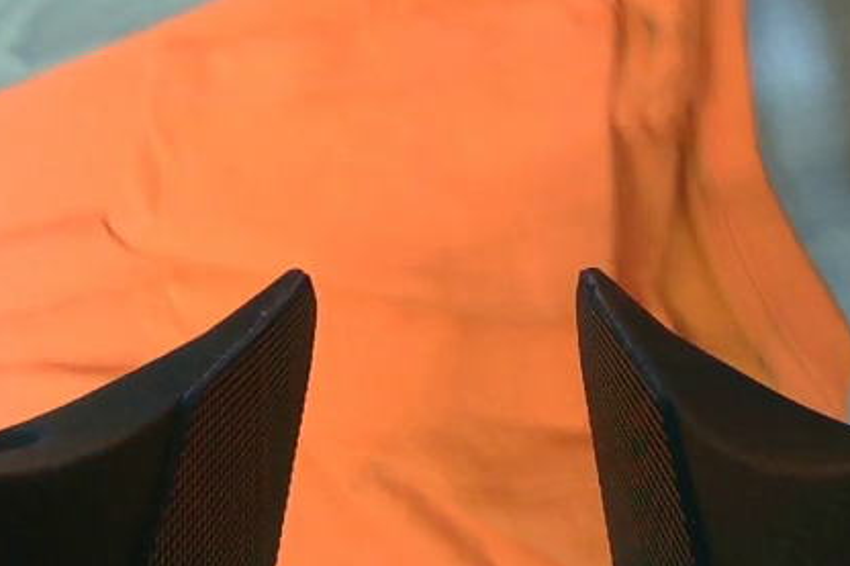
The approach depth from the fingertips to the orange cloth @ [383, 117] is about 9.8 cm.
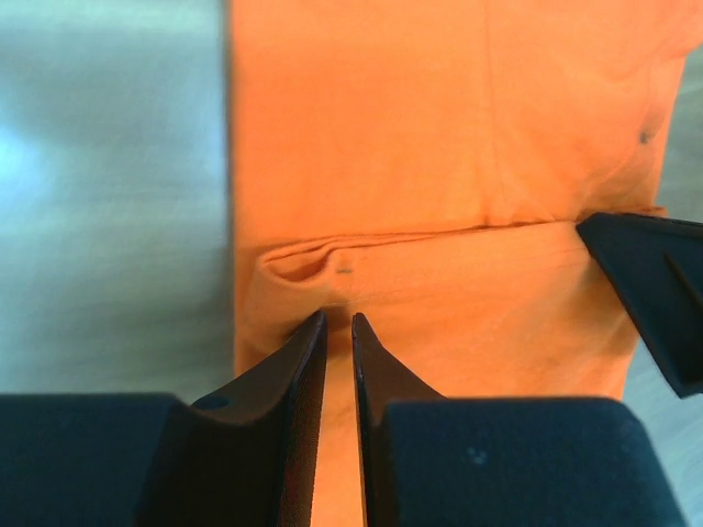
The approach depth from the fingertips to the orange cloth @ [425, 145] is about 5.4 cm.
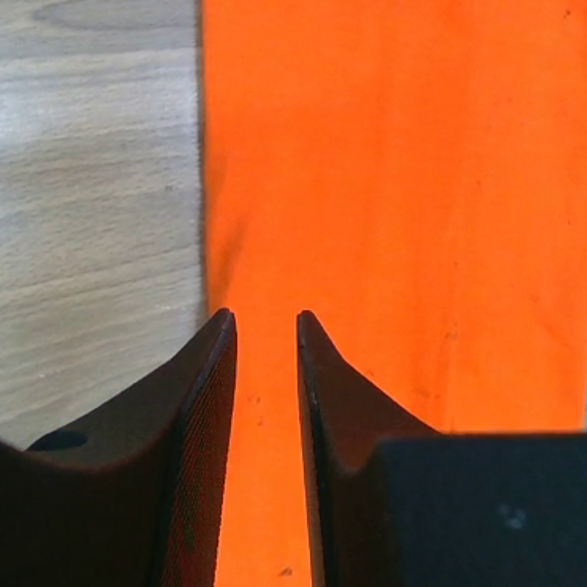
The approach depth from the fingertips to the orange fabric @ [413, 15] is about 16.5 cm.
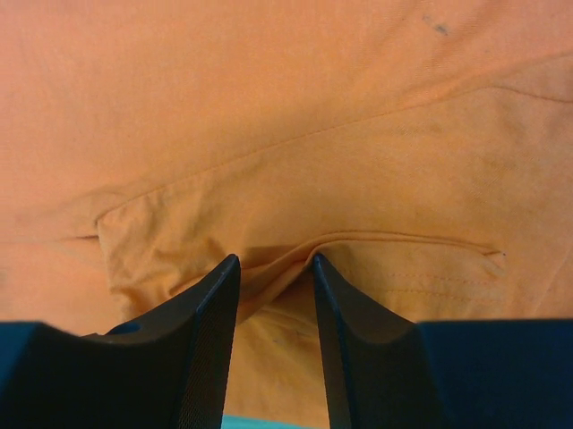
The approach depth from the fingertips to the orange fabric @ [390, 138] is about 2.9 cm.
